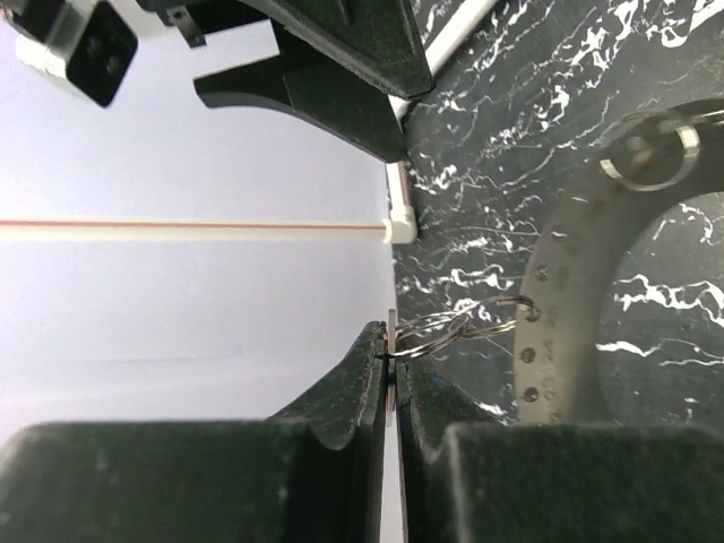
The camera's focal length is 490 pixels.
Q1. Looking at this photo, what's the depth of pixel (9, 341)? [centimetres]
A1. 63.6

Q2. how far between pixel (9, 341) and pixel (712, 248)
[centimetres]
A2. 75.4

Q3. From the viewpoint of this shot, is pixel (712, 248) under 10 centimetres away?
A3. No.

